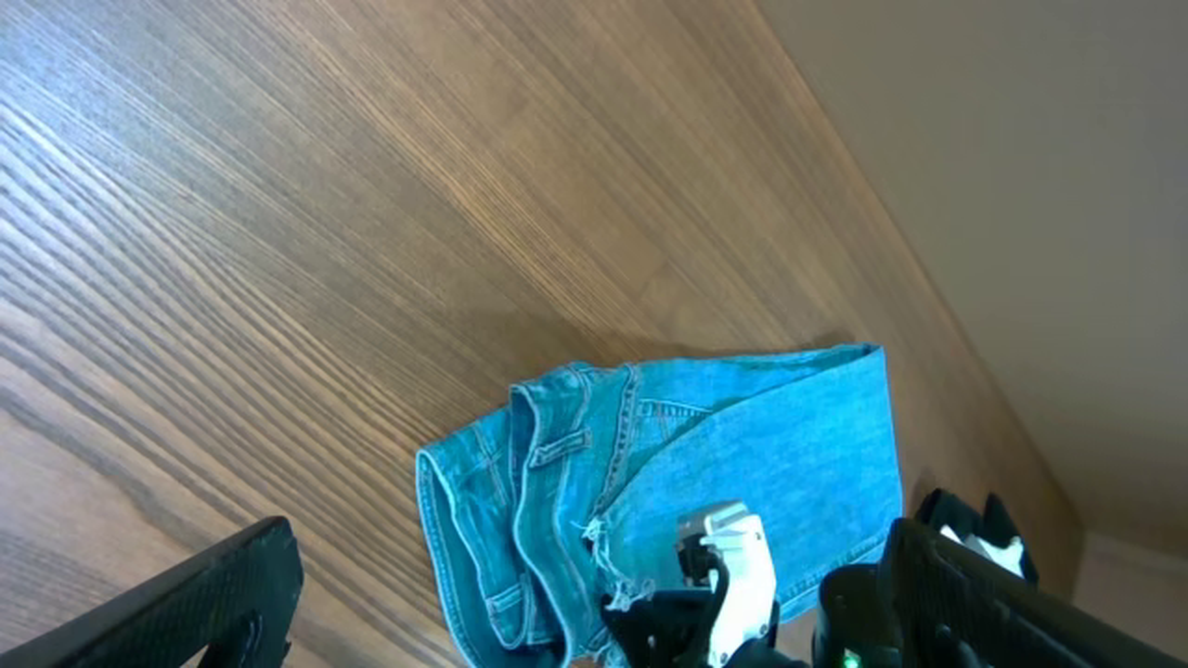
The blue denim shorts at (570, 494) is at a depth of 41.9 centimeters.
